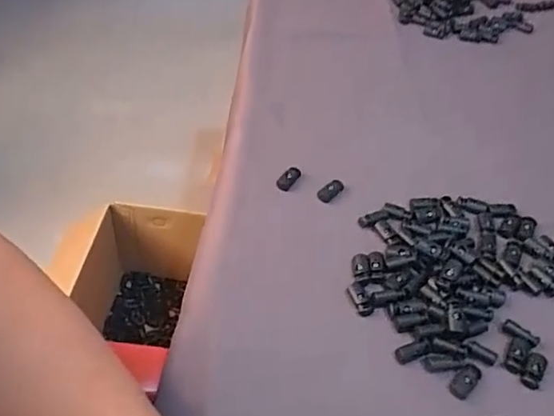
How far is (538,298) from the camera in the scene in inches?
14.43

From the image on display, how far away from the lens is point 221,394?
1.394ft

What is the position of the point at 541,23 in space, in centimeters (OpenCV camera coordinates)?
(29.5, -20.5, 62.5)

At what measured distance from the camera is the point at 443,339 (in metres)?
0.33

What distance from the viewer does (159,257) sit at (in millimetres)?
926

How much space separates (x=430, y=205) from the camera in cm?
41.1

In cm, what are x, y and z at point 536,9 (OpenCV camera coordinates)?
(30.0, -23.0, 64.8)

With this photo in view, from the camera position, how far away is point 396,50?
1.889 feet

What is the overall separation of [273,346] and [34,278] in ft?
0.60

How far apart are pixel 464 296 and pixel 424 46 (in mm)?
321

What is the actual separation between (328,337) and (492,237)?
135 millimetres

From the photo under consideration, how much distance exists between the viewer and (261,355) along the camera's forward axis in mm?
412

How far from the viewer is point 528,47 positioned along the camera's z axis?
1.916ft

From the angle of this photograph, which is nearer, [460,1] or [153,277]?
[460,1]

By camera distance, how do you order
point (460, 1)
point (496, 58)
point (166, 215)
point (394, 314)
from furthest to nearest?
point (166, 215) → point (460, 1) → point (496, 58) → point (394, 314)

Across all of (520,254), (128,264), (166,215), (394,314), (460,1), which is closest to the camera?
(394,314)

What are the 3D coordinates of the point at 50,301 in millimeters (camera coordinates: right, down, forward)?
(-117, 48, 288)

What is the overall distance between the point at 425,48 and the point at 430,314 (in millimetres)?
333

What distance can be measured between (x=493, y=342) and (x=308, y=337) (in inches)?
4.95

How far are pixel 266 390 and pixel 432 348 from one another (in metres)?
0.14

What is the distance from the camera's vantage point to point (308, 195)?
1.357 feet

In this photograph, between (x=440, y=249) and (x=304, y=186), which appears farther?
(x=304, y=186)

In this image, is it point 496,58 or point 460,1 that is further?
point 460,1
